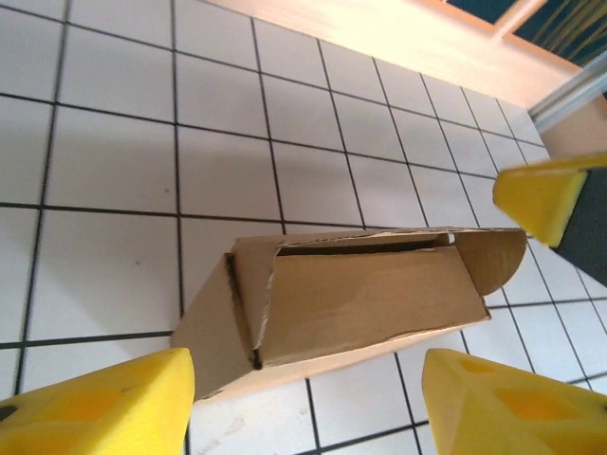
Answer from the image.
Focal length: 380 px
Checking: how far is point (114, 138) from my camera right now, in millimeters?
Its depth is about 329 mm.
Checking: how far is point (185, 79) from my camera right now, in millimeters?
Its depth is about 394 mm.
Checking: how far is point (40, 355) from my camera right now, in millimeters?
Its depth is about 240 mm.
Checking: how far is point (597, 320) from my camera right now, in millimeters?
Its depth is about 549 mm.
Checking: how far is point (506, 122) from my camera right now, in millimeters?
Its depth is about 696 mm.
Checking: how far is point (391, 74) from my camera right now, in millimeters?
Its depth is about 582 mm.
